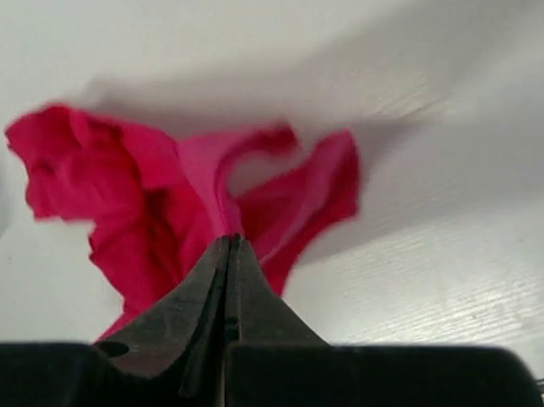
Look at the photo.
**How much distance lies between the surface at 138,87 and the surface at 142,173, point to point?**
0.103 meters.

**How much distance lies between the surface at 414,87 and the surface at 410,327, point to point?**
0.184 meters.

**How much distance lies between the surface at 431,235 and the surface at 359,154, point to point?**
0.082 meters.

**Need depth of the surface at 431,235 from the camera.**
0.401 meters.

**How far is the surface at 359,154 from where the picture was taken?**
0.422 meters.

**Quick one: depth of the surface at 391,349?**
0.035 meters.

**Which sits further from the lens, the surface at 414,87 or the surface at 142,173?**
The surface at 142,173.

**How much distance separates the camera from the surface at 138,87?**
0.541 meters.

